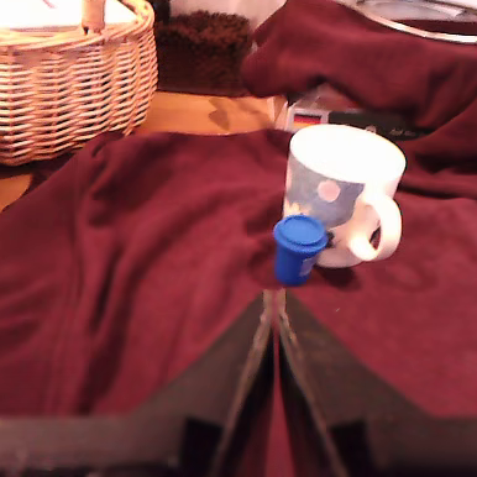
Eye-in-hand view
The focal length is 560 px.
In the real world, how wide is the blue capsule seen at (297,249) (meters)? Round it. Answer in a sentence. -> The span of the blue capsule seen at (297,249) from edge to edge is 0.03 m.
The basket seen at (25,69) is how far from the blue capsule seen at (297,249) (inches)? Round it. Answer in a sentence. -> The distance from the blue capsule seen at (297,249) to the basket seen at (25,69) is 9 in.
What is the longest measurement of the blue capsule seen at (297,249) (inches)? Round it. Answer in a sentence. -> At its longest, the blue capsule seen at (297,249) measures roughly 2 in.
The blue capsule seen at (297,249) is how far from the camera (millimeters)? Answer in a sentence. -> The range from the camera to the blue capsule seen at (297,249) is 366 mm.
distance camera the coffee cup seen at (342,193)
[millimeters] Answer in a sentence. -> From the viewpoint of this photo, the coffee cup seen at (342,193) is 375 mm away.
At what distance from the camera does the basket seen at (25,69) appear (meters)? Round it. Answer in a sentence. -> From the lens, the basket seen at (25,69) is about 0.41 m away.
